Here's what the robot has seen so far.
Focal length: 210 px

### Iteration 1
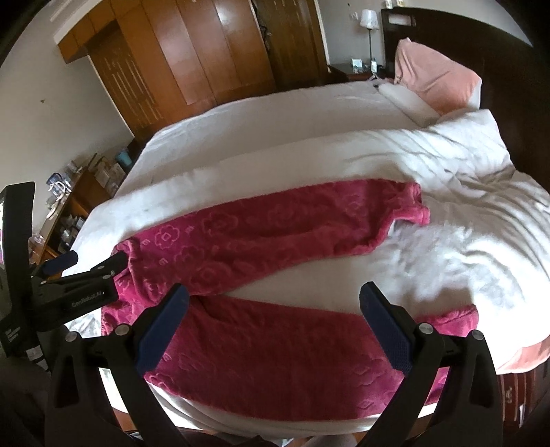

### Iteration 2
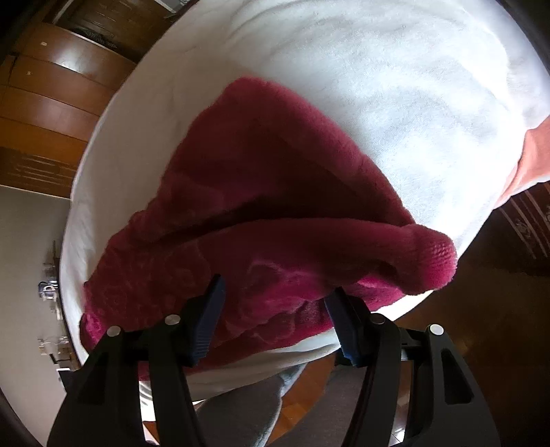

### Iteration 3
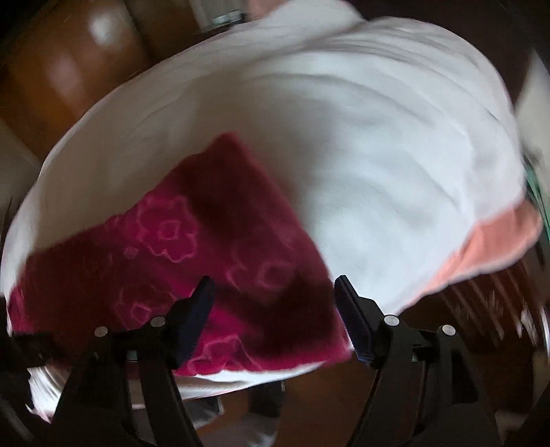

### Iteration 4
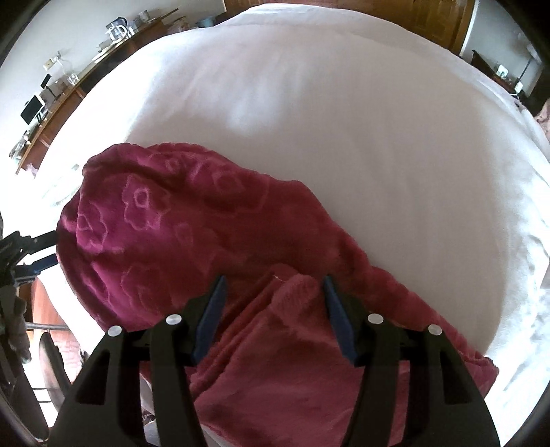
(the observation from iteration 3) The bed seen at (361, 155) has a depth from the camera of 16.3 centimetres.
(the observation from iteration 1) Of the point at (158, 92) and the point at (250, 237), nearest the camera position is the point at (250, 237).
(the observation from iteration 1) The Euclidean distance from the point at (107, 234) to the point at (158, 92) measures 292.4 centimetres.
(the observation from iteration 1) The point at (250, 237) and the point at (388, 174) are 38.5 centimetres apart.
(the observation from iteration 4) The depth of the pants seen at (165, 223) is 19.3 centimetres.
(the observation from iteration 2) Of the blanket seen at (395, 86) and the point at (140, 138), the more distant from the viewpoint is the point at (140, 138).
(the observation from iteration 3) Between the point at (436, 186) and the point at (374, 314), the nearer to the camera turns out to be the point at (374, 314).
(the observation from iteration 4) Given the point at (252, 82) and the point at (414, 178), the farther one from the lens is the point at (252, 82).
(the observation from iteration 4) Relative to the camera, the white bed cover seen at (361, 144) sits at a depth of 21.1 centimetres.
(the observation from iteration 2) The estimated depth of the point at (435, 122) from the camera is 10.8 centimetres.
